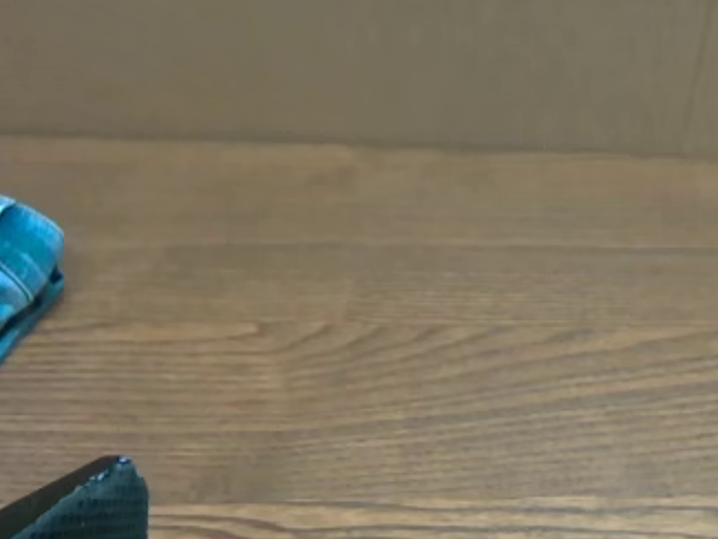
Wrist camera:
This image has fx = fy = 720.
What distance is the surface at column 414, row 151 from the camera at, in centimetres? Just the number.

60.7

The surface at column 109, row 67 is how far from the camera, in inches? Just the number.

24.0

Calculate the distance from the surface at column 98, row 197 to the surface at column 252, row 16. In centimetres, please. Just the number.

17.8

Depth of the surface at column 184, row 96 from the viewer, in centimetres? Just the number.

61.5

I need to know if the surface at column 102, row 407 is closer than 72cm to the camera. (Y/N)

Y.

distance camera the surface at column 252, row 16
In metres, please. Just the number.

0.572

